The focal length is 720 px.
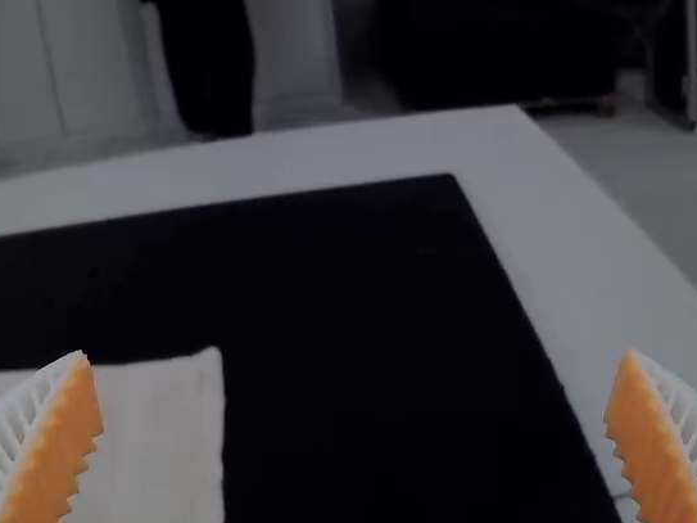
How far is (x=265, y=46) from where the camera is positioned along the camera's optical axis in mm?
3446

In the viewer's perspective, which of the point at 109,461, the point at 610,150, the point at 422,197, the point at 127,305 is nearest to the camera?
the point at 109,461

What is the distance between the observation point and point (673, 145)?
2.843 meters

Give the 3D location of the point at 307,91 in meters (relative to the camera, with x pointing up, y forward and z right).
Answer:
(0.873, 3.584, -0.211)

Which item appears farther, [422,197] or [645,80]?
[645,80]

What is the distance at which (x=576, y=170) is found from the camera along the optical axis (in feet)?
2.854

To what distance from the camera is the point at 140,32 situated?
3.365 metres

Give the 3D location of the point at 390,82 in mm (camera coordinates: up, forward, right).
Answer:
(955, 3713, 228)

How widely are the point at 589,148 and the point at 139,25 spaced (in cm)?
229.0

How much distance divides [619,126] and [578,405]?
2.892m

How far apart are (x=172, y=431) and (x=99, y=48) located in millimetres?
3349

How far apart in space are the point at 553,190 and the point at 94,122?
3273 mm

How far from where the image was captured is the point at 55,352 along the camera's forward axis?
60.0 cm

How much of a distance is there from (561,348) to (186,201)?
20.72 inches

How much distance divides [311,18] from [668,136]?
6.052ft

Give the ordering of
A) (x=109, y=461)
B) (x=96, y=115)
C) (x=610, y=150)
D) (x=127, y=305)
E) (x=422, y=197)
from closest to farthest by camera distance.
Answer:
(x=109, y=461) → (x=127, y=305) → (x=422, y=197) → (x=610, y=150) → (x=96, y=115)

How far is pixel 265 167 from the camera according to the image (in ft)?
3.159

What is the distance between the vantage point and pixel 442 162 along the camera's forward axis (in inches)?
36.31

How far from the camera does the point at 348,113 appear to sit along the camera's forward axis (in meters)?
3.471

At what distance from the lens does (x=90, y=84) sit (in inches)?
136.66

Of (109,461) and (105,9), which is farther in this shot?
(105,9)

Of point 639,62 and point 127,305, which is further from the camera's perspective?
point 639,62

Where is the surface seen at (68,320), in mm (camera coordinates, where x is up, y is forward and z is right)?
(-58, 647, -274)
